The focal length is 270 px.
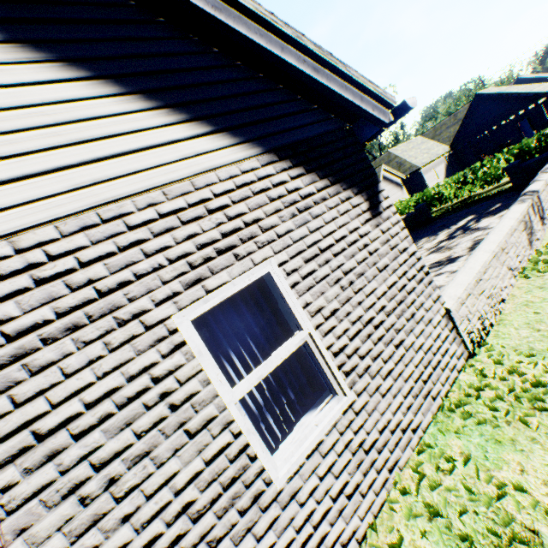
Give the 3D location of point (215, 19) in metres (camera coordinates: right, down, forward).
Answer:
(-0.50, -2.18, 2.34)

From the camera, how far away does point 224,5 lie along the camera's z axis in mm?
2400

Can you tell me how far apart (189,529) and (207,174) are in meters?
2.67

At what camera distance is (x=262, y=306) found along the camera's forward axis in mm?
2799

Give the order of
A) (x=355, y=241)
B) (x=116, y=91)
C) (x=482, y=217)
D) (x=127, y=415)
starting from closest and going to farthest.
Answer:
1. (x=127, y=415)
2. (x=116, y=91)
3. (x=355, y=241)
4. (x=482, y=217)

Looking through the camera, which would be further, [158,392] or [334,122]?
[334,122]

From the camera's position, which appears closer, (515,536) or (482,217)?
(515,536)

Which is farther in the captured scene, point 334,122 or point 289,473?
point 334,122

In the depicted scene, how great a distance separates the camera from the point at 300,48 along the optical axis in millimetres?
2709

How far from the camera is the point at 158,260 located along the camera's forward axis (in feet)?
6.86

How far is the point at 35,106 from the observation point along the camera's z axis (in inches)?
75.2

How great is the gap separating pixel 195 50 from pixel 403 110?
2.39 m

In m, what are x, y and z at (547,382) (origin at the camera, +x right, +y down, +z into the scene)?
(2.85, 1.13, 2.85)

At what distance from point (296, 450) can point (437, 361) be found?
86.4 inches

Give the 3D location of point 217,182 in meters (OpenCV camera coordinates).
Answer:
(-0.51, -0.82, 2.47)

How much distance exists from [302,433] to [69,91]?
3324 mm

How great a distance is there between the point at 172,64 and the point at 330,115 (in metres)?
1.87

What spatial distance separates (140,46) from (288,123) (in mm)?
1514

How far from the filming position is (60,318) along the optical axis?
1.73m

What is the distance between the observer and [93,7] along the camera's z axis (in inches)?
88.8

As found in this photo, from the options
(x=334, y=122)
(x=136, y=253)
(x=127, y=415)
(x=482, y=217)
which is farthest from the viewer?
(x=482, y=217)

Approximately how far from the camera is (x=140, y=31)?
2416 mm

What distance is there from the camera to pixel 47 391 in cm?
163
